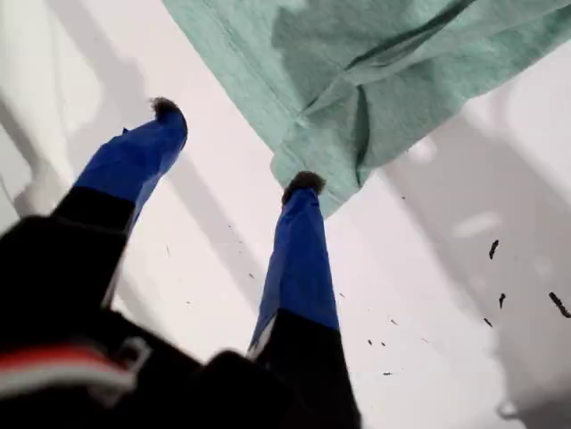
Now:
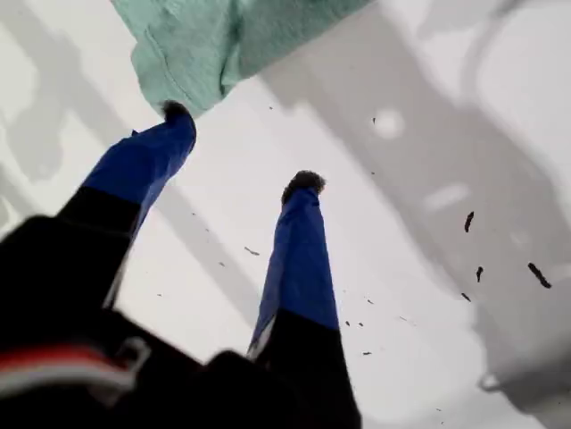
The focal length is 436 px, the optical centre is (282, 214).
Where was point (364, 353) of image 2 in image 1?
[384, 373]
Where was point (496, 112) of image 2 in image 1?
[524, 148]
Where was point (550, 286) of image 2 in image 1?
[569, 316]
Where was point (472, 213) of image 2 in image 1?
[497, 241]
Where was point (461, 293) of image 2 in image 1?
[483, 318]
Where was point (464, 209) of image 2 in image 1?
[490, 237]
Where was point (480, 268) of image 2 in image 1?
[503, 295]
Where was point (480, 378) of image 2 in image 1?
[498, 405]
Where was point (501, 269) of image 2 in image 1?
[524, 297]
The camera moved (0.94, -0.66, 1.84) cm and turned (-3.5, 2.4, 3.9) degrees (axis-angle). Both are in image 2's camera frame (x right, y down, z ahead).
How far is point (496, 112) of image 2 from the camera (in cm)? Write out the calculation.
In image 1: (524, 148)
Lens distortion: small
Corrected for the turn = (524, 148) rotated by (3.5, -2.4, -3.9) degrees = (498, 107)
Parallax in y = 107 - 112 = -5 px, too small to triangulate
Depth by eye ≈ 17.4 cm
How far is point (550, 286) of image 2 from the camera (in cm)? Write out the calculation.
In image 1: (569, 316)
Lens distortion: small
Corrected for the turn = (569, 316) rotated by (3.5, -2.4, -3.9) degrees = (546, 268)
Parallax in y = 268 - 286 = -18 px
Pixels from centre = 268 - 214 = 54 px
Depth = (focal length * move down - pixels from centre * move ahead) / parallax = (436 * (-0.66) - 54 * 1.84) / (-18) = (-287.76 - 99.36) / (-18) = -387.12 / (-18) = 21.5 cm
